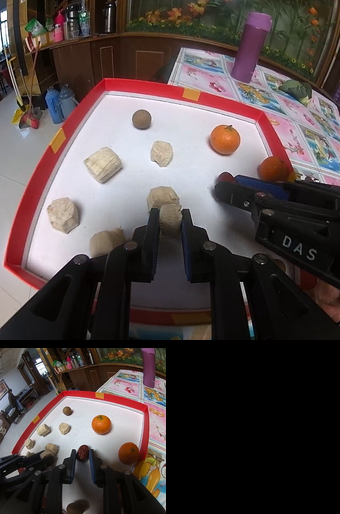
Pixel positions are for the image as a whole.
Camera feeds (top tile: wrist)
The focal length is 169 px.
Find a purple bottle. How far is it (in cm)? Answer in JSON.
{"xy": [250, 47], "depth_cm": 31.6}
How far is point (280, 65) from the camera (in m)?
0.975
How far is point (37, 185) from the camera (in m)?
0.112
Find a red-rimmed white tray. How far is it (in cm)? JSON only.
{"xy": [82, 113], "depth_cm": 17.8}
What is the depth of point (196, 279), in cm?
6.6
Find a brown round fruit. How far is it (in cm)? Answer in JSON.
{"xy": [141, 119], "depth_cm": 18.2}
